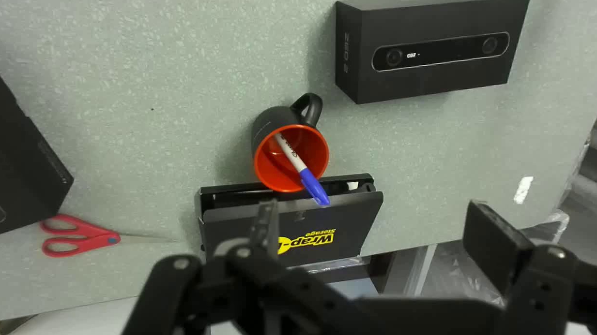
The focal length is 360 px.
camera range to the spot at (255, 36) - 41 cm
dist the spot at (121, 226) to the spot at (152, 117) - 17 cm
the spot at (38, 327) camera depth - 56 cm
the spot at (152, 117) camera range - 43 cm
the spot at (503, 81) range from camera - 43 cm
camera-to-spot at (499, 12) distance - 39 cm
